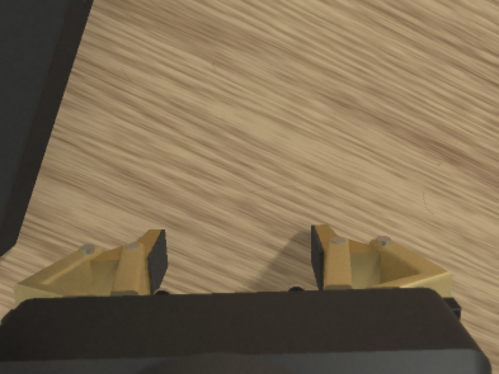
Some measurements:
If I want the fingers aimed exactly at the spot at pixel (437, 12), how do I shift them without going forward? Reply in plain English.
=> 7.0 cm right and 8.6 cm up to line up with the spot at pixel (437, 12).
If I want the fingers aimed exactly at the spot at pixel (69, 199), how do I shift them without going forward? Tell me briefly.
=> 6.5 cm left and 1.7 cm up, roughly.
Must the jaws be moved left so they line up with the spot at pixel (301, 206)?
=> no
